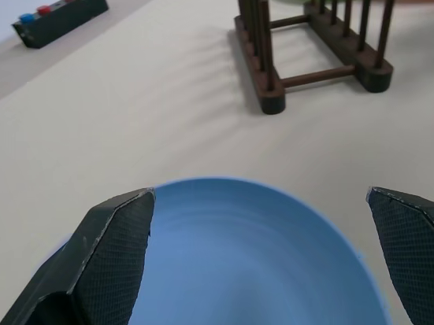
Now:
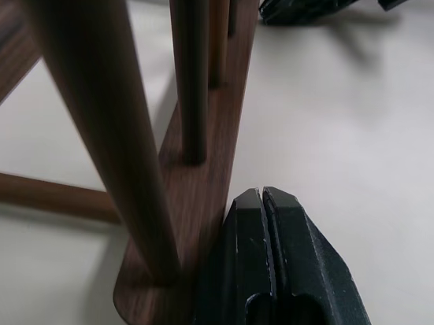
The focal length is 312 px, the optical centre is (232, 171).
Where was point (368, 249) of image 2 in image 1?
[393, 101]
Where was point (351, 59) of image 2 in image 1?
[402, 44]
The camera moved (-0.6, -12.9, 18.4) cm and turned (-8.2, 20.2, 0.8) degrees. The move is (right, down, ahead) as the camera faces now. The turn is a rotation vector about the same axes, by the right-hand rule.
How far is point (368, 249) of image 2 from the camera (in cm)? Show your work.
Same point in image 1: (393, 101)
Lens distortion: small
Without the rotation = (393, 101) rotated by (8.2, -20.2, -0.8) degrees = (273, 61)
Parallax in y = 61 − 249 = -188 px
Pixels from centre = 61 − 171 = -110 px
Depth = (focal length × move down − pixels from centre × move ahead) ÷ parallax = (312 × (-12.9) − (-110) × 18.4) ÷ (-188) = (-4024.8 − (-2024)) ÷ (-188) = -2000.8 ÷ (-188) = 10.6 cm
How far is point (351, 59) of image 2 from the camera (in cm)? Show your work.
Same point in image 1: (402, 44)
Lens distortion: small
Without the rotation = (402, 44) rotated by (8.2, -20.2, -0.8) degrees = (282, 5)
Parallax in x = 282 − 351 = -69 px
Pixels from centre = 282 − 232 = 50 px
Depth = (focal length × move right − pixels from centre × move ahead) ÷ parallax = (312 × (-0.6) − 50 × 18.4) ÷ (-69) = (-187.2 − 920) ÷ (-69) = -1107.2 ÷ (-69) = 16.0 cm
